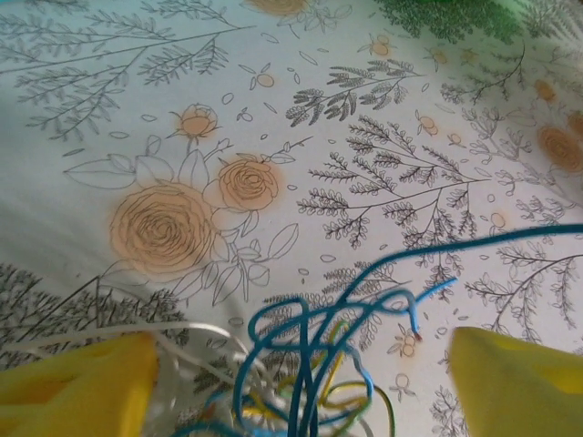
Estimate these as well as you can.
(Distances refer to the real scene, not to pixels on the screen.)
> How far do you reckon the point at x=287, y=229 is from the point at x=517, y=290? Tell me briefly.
Straight line: 12.3cm.
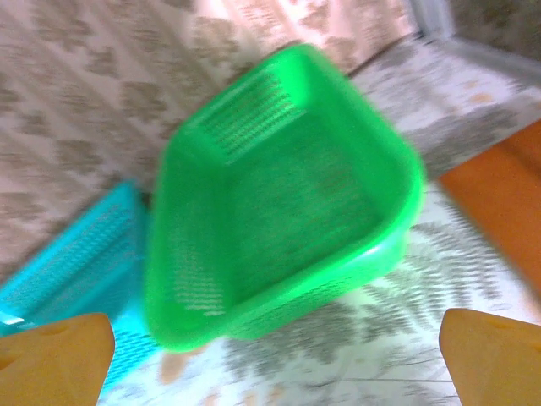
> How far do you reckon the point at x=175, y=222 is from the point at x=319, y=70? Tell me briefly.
Straight line: 24.9cm.
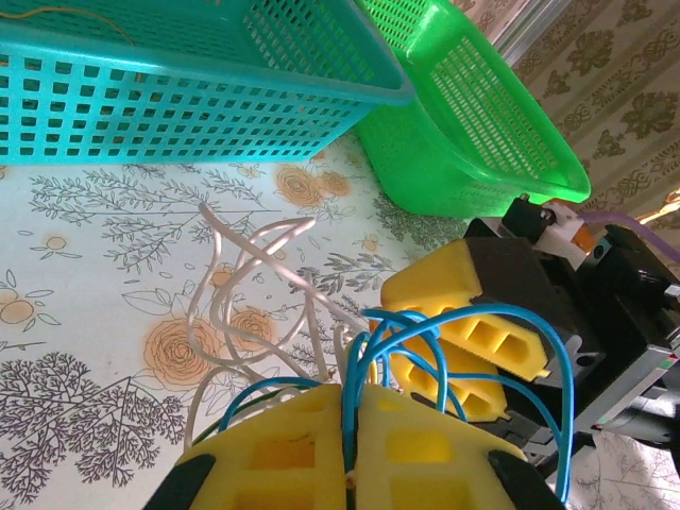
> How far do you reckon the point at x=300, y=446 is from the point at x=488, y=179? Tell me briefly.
Straight line: 29.3cm.
